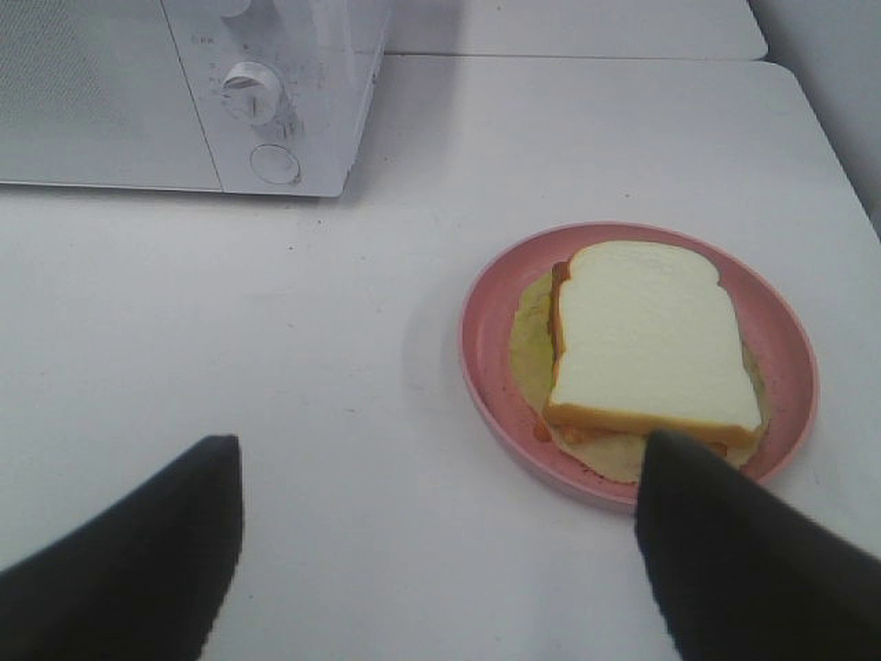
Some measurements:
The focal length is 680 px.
Q1. Figure out the distance from the fingertips to the pink plate located at column 485, row 332. I need it in centimetres.
A1. 32.6 centimetres.

Q2. How far does the TCP still need to travel forward to reach the level of the sandwich located at column 644, row 351 (centimetres)?
A2. Looks like 25.1 centimetres.

Q3. Side offset from my fingertips to the sandwich located at column 644, row 351 (centimetres)?
A3. Around 12.1 centimetres to the right.

